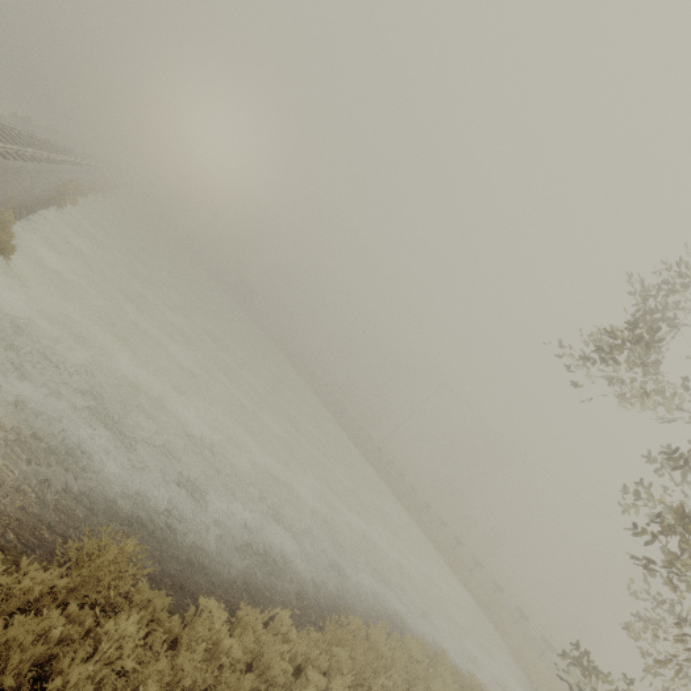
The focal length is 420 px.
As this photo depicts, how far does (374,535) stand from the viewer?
18.4 meters

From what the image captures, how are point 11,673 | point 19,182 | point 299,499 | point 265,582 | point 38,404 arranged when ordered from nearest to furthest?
point 11,673 < point 38,404 < point 265,582 < point 299,499 < point 19,182

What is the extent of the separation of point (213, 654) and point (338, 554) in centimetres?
767

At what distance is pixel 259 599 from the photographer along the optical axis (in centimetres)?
769

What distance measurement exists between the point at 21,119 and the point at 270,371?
25.8 m

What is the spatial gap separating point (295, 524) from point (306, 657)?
5.36 m

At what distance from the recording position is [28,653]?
356 centimetres

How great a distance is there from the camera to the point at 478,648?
1640 centimetres

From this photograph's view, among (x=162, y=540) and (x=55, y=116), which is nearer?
(x=162, y=540)

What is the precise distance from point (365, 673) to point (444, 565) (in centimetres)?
1929

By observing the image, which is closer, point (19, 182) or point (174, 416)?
point (174, 416)

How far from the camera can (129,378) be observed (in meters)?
12.0

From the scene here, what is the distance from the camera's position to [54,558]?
4.87 metres

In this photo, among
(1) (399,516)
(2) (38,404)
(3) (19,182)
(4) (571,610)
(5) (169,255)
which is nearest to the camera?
(2) (38,404)

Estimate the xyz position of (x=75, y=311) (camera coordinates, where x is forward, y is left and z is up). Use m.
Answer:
(13.21, 8.05, 1.01)

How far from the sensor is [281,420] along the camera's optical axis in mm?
23254

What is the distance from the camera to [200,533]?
805 cm

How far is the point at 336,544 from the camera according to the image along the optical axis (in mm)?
13393

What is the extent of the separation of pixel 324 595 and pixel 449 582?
1603 centimetres

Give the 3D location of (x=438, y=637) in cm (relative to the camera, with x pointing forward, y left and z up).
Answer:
(1356, -310, -966)

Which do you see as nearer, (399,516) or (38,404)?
(38,404)
